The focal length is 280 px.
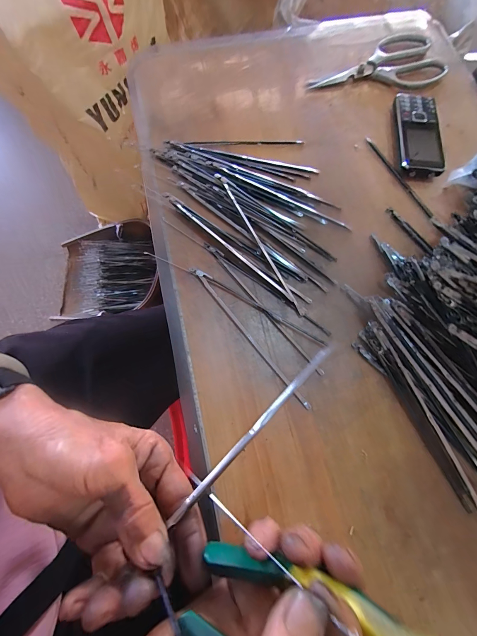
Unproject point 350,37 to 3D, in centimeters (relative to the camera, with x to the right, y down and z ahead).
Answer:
(16.7, -41.8, 41.8)

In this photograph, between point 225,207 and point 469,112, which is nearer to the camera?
point 225,207

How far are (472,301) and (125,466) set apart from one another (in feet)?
0.961

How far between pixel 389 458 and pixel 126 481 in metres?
0.231

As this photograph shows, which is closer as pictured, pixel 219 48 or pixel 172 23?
pixel 219 48

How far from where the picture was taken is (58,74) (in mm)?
508

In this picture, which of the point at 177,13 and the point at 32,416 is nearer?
the point at 32,416

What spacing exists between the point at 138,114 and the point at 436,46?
43.8 centimetres

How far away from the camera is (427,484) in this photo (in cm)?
25.4

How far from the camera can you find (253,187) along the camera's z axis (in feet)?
1.103

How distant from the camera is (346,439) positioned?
0.270 meters

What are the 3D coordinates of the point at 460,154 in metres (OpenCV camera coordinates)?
(0.300, -0.221, 0.378)

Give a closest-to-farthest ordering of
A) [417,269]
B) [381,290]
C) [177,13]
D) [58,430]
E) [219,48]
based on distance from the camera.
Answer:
1. [58,430]
2. [417,269]
3. [381,290]
4. [219,48]
5. [177,13]

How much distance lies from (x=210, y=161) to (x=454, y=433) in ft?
1.276

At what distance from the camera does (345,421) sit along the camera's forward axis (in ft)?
0.905

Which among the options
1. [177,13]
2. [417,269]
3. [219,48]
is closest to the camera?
[417,269]

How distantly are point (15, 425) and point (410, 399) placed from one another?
1.054 feet

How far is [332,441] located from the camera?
27.1 cm

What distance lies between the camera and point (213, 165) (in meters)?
0.338

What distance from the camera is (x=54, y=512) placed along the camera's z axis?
173 millimetres

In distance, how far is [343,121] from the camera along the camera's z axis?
374mm

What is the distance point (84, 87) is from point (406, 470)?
80.3cm

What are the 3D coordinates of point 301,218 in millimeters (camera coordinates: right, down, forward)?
(75, -119, 334)
